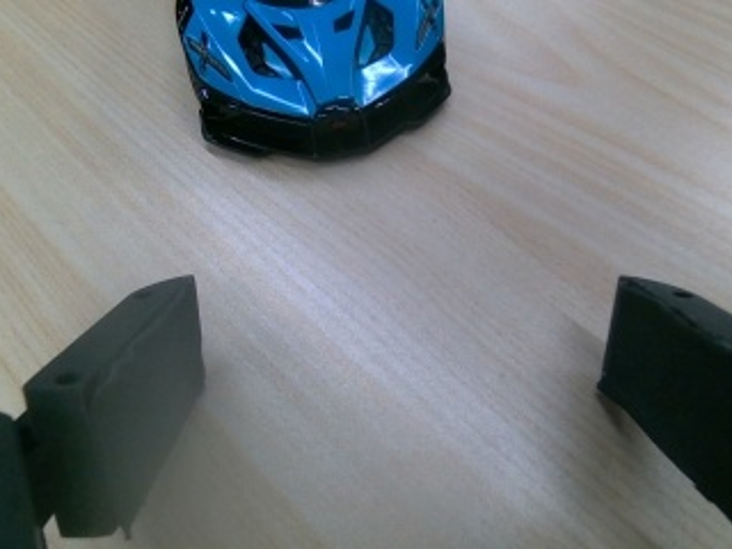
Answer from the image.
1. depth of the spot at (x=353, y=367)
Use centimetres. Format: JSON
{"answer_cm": 10.3}
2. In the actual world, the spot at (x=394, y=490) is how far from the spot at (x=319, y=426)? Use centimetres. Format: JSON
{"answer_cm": 1.9}
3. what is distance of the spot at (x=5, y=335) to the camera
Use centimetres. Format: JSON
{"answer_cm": 10.6}
